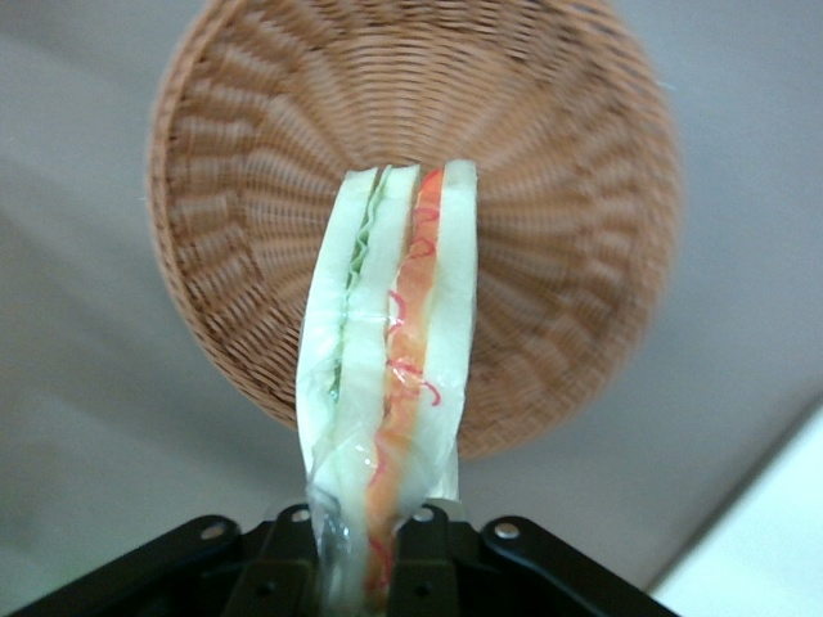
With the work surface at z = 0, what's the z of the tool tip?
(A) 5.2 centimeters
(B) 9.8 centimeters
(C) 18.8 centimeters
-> (C)
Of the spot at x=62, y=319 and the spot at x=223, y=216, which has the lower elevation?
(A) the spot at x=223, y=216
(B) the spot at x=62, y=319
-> (B)
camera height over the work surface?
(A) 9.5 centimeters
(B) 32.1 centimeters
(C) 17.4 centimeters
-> (B)
